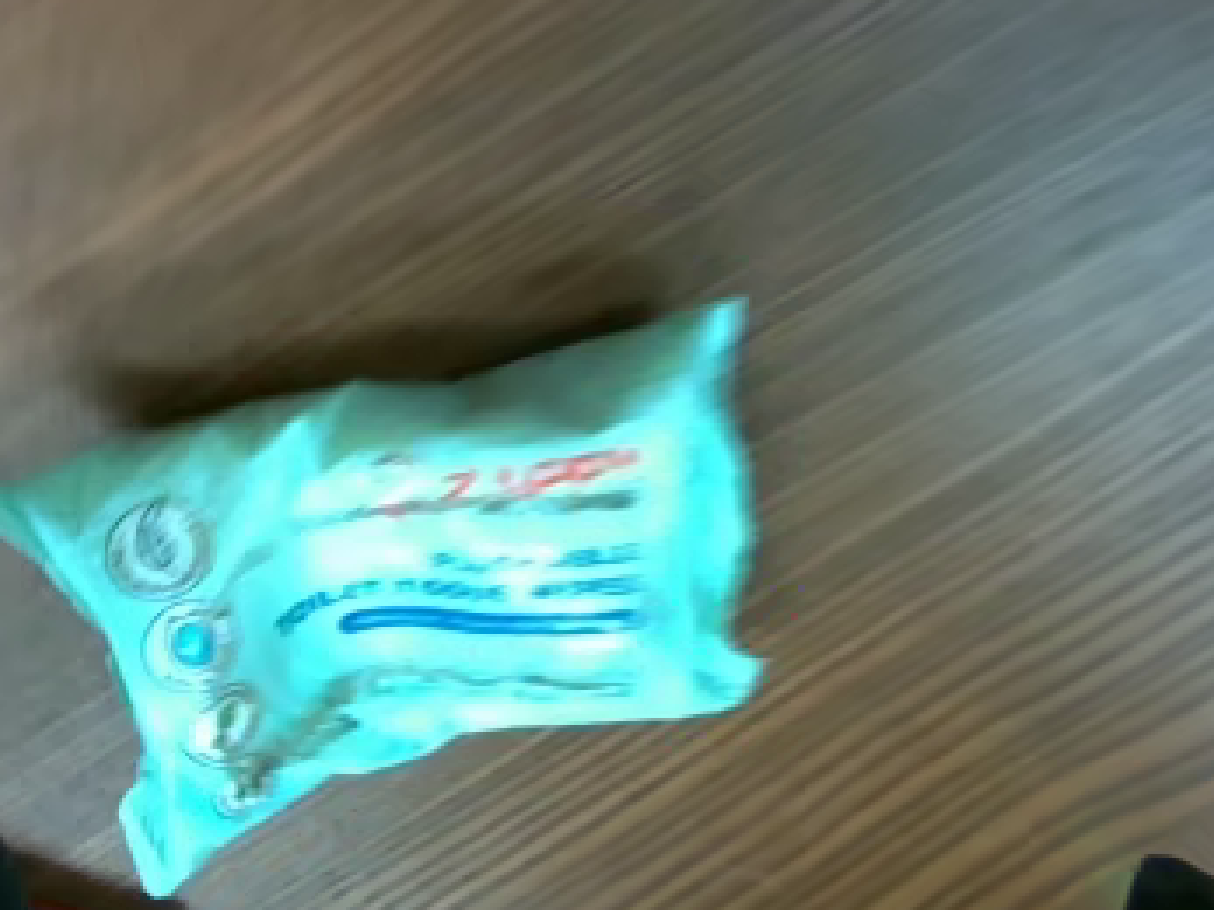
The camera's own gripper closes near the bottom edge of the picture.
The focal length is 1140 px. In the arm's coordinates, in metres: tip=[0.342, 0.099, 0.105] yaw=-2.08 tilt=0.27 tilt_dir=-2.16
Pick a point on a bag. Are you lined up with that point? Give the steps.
Bag: at (383, 568)
Spot straight below the gripper: (418, 473)
Error right in the picture ≈ -0.006 m
Error up in the picture ≈ -0.018 m
Picture right, in the arm's axes = (cos(yaw), sin(yaw)) = (cos(-2.08), sin(-2.08)) = (-0.487, -0.873)
Picture up, in the arm's axes = (-sin(yaw), cos(yaw)) = (0.873, -0.487)
Move = error right × picture right + error up × picture up = -0.006 × (-0.487, -0.873) + (-0.018) × (0.873, -0.487) = (-0.013, 0.014) m
Goal = tip + move = (0.342, 0.099) + (-0.013, 0.014) = (0.329, 0.113) m
Length of the move = √((-0.013)² + 0.014²) = 0.019 m
Lined up (within 0.02 m)? 0.019 < 0.02, so yes
